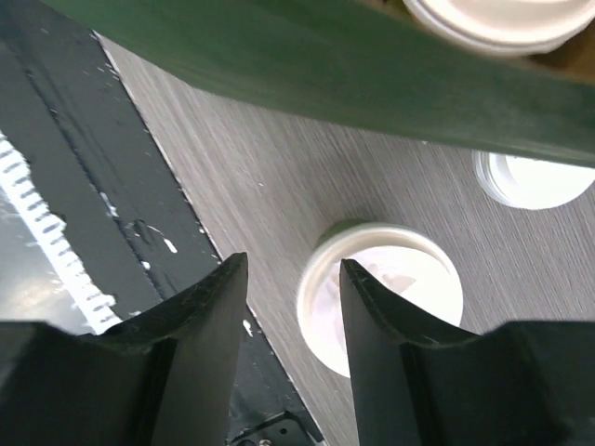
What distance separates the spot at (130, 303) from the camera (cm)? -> I'd estimate 30.7 cm.
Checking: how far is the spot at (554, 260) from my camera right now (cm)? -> About 30.4 cm.
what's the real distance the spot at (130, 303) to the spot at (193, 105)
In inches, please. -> Looks like 6.8 in.
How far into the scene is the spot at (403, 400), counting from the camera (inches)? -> It's 2.5 in away.
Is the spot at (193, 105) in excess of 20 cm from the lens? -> yes
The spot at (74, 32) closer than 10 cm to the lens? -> no
